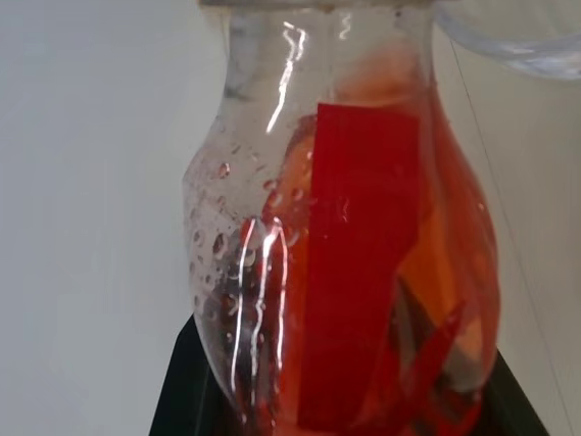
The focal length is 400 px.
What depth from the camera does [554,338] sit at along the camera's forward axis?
0.810ft

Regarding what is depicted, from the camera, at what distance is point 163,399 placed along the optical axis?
5.9 centimetres

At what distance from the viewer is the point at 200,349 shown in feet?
0.212

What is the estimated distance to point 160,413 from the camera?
58 millimetres

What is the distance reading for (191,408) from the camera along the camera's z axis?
0.057 meters
